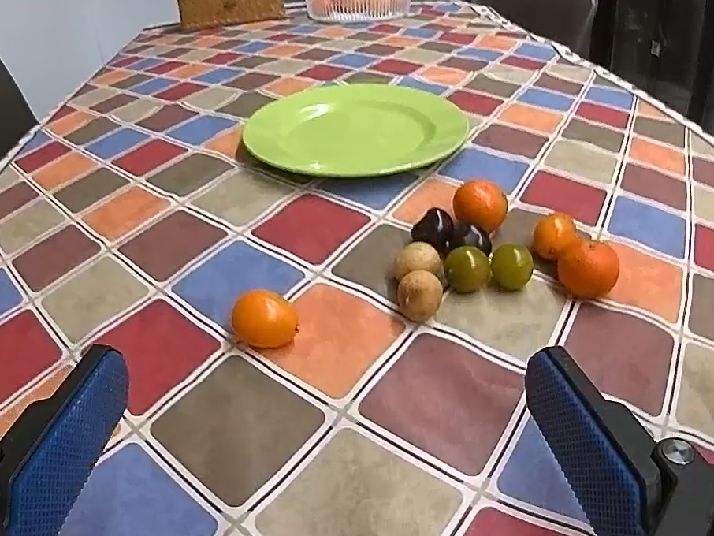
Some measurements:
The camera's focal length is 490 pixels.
To put the wicker box at <243, 1> where the small brown round fruit at <418, 289> is, should it go right or left in the photo?
1) right 2) left
=> 1
In camera-relative terms, what left/right, up/down and forward/back movement carries the orange at <264, 321> to the position of the green plate at <330, 129>?
1) left: 37 mm, up: 144 mm and forward: 243 mm 2) right: 37 mm, down: 144 mm and forward: 243 mm 3) right: 37 mm, up: 144 mm and forward: 243 mm 4) left: 37 mm, down: 144 mm and forward: 243 mm
=> 3
From what you can see, is the orange at <264, 321> narrow enough to fit between fingers opened to 50 mm?
1) Yes 2) No
=> 1
